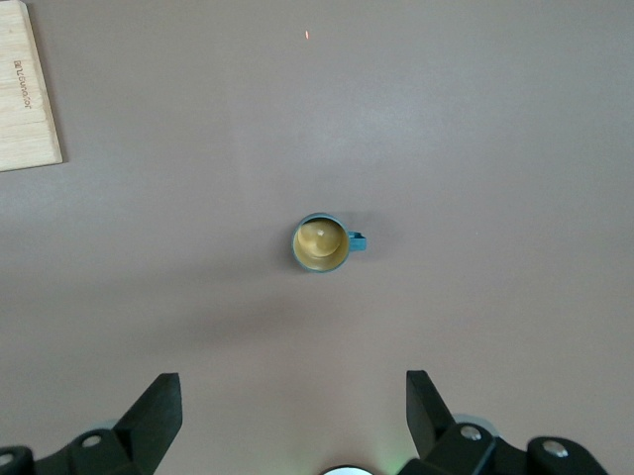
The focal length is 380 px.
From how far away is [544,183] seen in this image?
2.012 ft

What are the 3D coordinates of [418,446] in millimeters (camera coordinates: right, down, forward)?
(35, 74, 135)

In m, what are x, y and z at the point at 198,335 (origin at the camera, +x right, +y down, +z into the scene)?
(-0.207, 0.166, 0.654)

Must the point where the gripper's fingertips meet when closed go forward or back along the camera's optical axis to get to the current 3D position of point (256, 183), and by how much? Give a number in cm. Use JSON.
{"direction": "forward", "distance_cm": 45.3}

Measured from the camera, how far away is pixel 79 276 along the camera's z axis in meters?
0.639

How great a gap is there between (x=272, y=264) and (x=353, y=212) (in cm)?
15.8

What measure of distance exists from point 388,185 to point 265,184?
0.647 ft

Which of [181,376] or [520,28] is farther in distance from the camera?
[181,376]

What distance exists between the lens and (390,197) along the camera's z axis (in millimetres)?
618

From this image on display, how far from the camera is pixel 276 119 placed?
23.69 inches

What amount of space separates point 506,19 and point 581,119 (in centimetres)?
19.6

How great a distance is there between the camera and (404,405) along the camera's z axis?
67.0cm

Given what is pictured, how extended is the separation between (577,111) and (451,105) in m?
0.199

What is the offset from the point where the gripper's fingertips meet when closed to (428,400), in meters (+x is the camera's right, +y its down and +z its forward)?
(0.046, -0.007, -0.040)

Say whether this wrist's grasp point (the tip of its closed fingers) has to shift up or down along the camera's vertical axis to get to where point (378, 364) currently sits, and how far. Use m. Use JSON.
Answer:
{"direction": "down", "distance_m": 0.157}

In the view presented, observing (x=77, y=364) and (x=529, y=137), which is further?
(x=77, y=364)

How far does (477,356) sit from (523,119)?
39.9 centimetres

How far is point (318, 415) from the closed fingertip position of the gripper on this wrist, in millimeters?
569

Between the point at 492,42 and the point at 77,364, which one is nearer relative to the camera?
the point at 492,42

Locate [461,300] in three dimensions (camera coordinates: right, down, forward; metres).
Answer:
(0.238, 0.103, 0.642)

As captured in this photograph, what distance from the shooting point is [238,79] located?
0.593 meters

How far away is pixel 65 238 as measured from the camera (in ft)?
2.068

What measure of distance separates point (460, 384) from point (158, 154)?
2.093ft

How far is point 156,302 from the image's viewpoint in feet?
2.117

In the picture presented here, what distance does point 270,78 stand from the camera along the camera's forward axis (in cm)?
59.3
